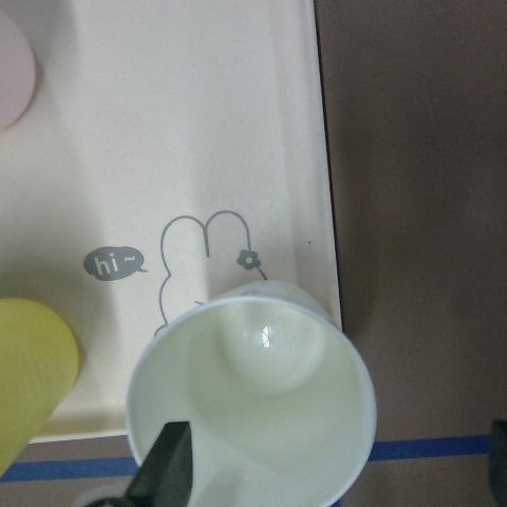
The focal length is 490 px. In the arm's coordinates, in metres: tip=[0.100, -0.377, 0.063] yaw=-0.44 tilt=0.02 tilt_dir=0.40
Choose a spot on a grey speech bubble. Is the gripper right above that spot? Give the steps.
Grey speech bubble: pixel (113, 263)
Where the gripper would land: (345, 426)
Offset right in the image ≈ -0.101 m
Offset up in the image ≈ 0.048 m
Image right, in the arm's axes = (cos(yaw), sin(yaw)) = (cos(-0.44), sin(-0.44)) = (0.905, -0.426)
Image up, in the arm's axes = (-sin(yaw), cos(yaw)) = (0.426, 0.905)
Move = offset right × image right + offset up × image up = -0.101 × (0.905, -0.426) + 0.048 × (0.426, 0.905) = (-0.071, 0.086) m
Goal = tip + move = (0.100, -0.377) + (-0.071, 0.086) = (0.029, -0.291) m
Distance to move = √((-0.071)² + 0.086²) = 0.112 m
Lined up (within 0.02 m)? 0.112 ≥ 0.02, so no
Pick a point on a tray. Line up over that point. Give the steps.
Tray: pixel (232, 127)
Where the gripper would land: (345, 426)
Offset right in the image ≈ -0.044 m
Offset up in the image ≈ 0.109 m
Image right, in the arm's axes = (cos(yaw), sin(yaw)) = (cos(-0.44), sin(-0.44)) = (0.905, -0.426)
Image up, in the arm's axes = (-sin(yaw), cos(yaw)) = (0.426, 0.905)
Move = offset right × image right + offset up × image up = -0.044 × (0.905, -0.426) + 0.109 × (0.426, 0.905) = (0.007, 0.117) m
Goal = tip + move = (0.100, -0.377) + (0.007, 0.117) = (0.107, -0.260) m
Distance to move = √(0.007² + 0.117²) = 0.117 m
Lined up before moving (within 0.02 m)? 0.117 ≥ 0.02, so no
